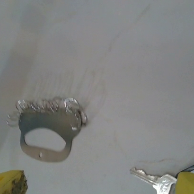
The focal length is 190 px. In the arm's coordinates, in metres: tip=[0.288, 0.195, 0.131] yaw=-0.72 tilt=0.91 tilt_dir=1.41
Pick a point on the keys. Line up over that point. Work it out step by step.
Keys: at (161, 183)
Where the gripper would land: (164, 172)
Gap right in the picture: about -0.004 m
Gap up in the picture: about -0.010 m
Picture right, in the arm's axes = (cos(yaw), sin(yaw)) = (cos(-0.72), sin(-0.72)) = (0.752, -0.659)
Picture up, in the arm's axes = (-sin(yaw), cos(yaw)) = (0.659, 0.752)
Move = gap right * picture right + gap up * picture up = -0.004 * (0.752, -0.659) + (-0.010) * (0.659, 0.752) = (-0.010, -0.005) m
Goal = tip + move = (0.288, 0.195) + (-0.010, -0.005) = (0.278, 0.190) m
Distance to move = sqrt((-0.010)^2 + (-0.005)^2) = 0.011 m
Lined up to begin with (within 0.02 m)? 0.011 < 0.02, so yes
